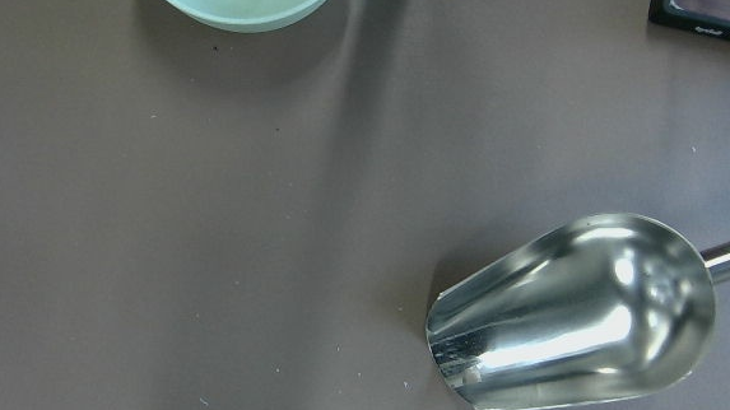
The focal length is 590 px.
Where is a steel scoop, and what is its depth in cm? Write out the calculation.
Position in the image: (579, 317)
Edge pixels: (569, 225), (591, 403)
Apparent span = sqrt((591 - 569)^2 + (403 - 225)^2) = 179 px
Actual span ≈ 10.0 cm
Depth = focal length * actual span / apparent span = 590 * 10.0 / 179 = 33.0 cm
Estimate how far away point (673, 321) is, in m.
0.319
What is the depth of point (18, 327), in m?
0.355
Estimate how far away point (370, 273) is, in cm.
35.5
